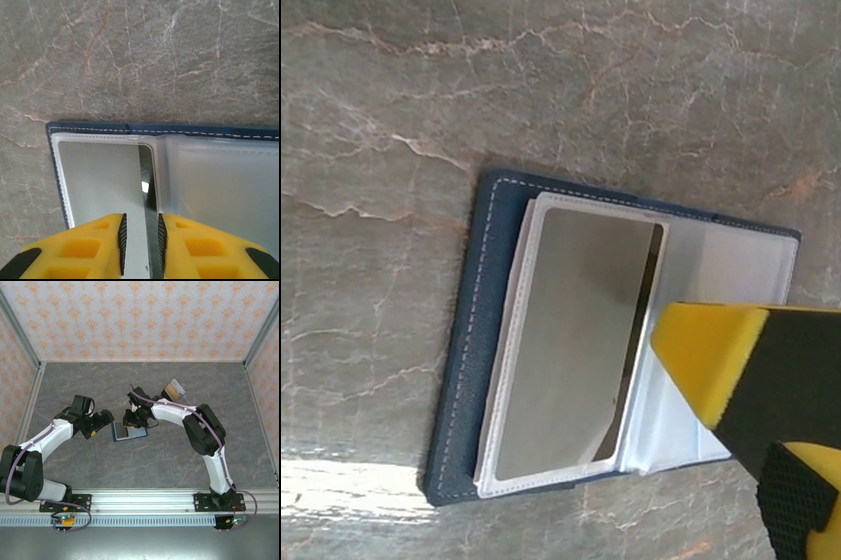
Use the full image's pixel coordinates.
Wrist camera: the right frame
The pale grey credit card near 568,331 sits 9.0 centimeters from the gripper's fingertips.
